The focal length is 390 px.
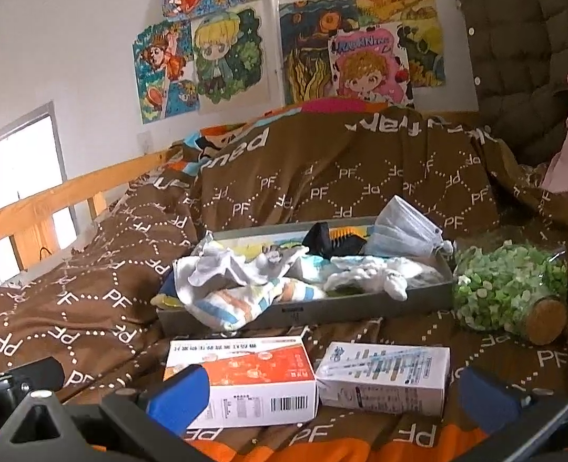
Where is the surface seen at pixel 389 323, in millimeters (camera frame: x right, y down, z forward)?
(113, 99, 397)

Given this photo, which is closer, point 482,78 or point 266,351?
point 266,351

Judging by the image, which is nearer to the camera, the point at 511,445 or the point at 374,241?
the point at 511,445

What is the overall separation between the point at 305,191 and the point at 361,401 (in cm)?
48.7

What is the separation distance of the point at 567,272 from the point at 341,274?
10.19 inches

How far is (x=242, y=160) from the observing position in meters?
0.850

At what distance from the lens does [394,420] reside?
281mm

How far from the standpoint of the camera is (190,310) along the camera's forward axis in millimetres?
431

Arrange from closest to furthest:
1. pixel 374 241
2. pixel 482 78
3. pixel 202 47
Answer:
pixel 374 241
pixel 482 78
pixel 202 47

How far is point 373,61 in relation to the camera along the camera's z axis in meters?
1.159

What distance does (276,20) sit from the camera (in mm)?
1192

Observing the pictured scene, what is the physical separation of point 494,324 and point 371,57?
105.1 centimetres

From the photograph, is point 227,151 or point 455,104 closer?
point 227,151

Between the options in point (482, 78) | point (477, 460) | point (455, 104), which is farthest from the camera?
point (455, 104)

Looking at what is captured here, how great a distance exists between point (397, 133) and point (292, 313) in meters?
0.535

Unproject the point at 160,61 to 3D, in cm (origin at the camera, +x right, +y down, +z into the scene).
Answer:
(-47.5, -63.8, 132.0)

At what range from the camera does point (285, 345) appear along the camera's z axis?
1.146 ft

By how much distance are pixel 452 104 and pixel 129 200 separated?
1.004 meters

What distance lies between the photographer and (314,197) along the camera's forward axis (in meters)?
0.730

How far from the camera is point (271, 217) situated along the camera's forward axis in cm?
70.7

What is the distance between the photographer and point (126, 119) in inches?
55.77

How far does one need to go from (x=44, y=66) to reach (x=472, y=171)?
70.21 inches

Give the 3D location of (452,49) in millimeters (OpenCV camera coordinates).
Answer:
(526, -612, 1094)
